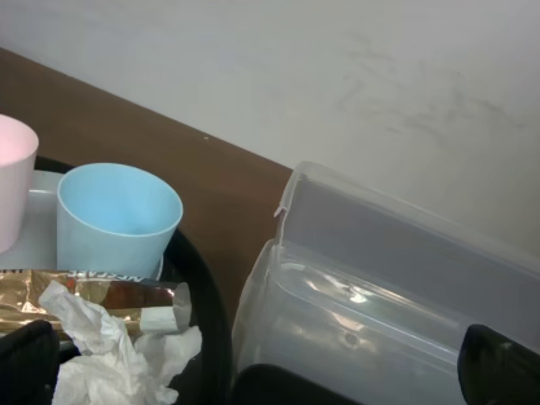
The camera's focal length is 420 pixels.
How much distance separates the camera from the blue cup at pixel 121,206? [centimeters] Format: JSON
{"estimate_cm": 30.5}
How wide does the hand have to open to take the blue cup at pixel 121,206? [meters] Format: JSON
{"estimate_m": 0.072}
